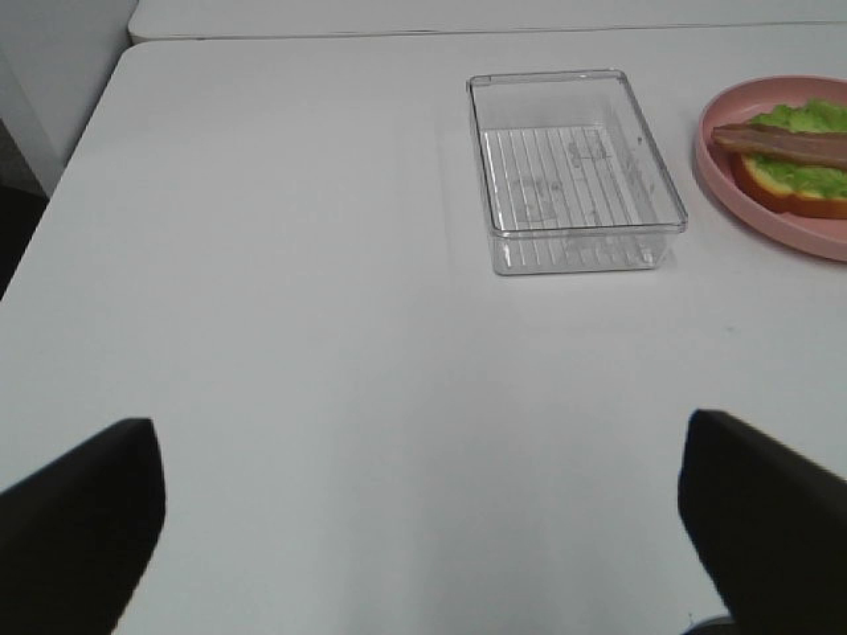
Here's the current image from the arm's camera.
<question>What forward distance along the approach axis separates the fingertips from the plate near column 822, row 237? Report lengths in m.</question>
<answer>0.335 m</answer>
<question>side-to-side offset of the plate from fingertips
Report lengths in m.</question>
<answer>right 0.283 m</answer>
